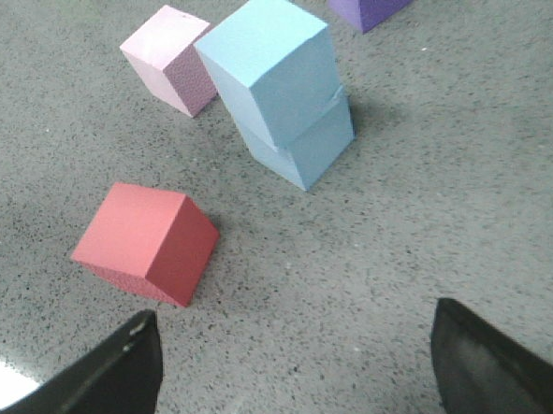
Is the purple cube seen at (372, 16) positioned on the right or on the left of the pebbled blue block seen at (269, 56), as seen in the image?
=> right
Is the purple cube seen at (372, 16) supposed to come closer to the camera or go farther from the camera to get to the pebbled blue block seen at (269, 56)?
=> closer
